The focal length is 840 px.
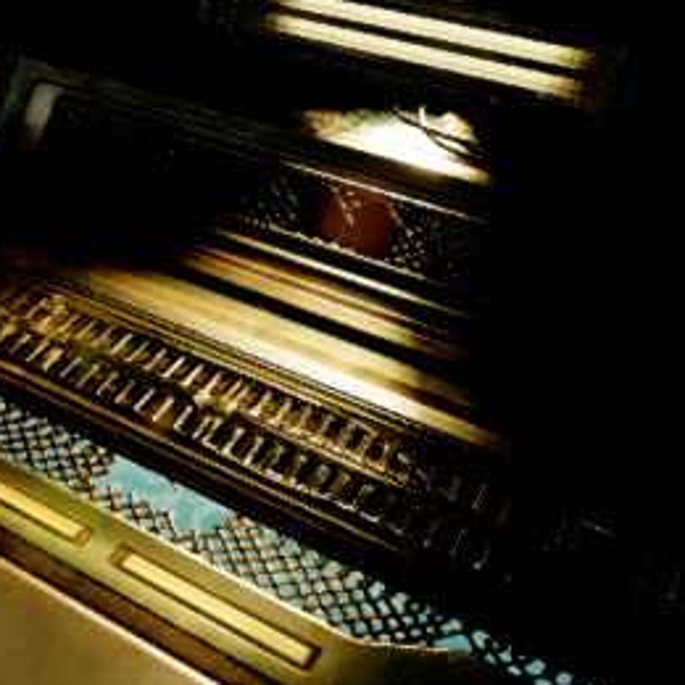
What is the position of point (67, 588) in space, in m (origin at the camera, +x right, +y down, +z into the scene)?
(-0.80, 0.71, 2.32)

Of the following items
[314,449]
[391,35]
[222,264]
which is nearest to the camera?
[314,449]

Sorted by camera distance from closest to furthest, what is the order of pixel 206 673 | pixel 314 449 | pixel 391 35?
pixel 206 673 → pixel 314 449 → pixel 391 35

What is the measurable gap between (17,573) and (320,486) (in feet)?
3.18

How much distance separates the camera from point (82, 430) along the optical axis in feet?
9.20

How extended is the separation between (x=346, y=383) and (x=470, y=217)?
814 millimetres

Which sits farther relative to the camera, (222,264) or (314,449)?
(222,264)

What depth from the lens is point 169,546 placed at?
241 cm

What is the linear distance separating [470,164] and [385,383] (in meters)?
0.95

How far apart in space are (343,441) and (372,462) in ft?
0.38

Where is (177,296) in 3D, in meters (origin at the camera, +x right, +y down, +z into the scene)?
(-0.68, -0.18, 3.34)

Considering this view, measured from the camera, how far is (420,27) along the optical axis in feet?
12.3

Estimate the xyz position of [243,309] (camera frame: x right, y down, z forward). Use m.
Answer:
(-0.41, -0.13, 3.32)

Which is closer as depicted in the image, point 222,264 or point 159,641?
point 159,641

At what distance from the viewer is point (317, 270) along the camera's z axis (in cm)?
343

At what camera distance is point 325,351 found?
318cm

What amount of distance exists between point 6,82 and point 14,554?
8.23 feet

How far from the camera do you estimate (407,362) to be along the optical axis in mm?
3184

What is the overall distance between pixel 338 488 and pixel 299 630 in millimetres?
529

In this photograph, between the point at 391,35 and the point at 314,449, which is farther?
the point at 391,35

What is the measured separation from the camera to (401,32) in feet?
12.7

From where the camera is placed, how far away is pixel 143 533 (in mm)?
2436

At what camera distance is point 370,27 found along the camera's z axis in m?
3.91
